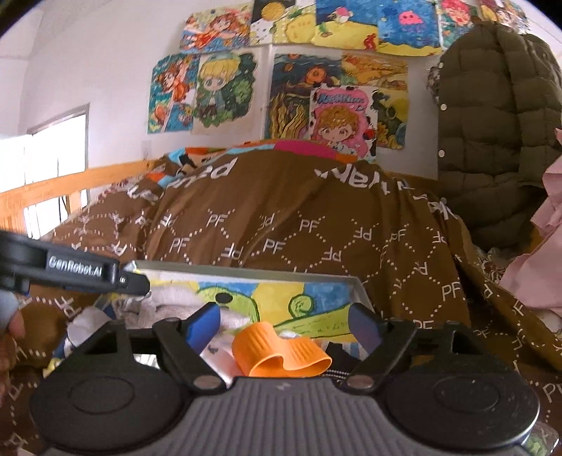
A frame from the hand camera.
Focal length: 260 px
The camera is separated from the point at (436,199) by 52.1 cm.
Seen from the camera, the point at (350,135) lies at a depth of 85.9 cm.
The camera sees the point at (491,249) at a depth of 44.0 cm.
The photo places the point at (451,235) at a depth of 44.5 cm.
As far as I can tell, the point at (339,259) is 41.0 cm from the camera.
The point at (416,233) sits 41.2 cm from the camera.
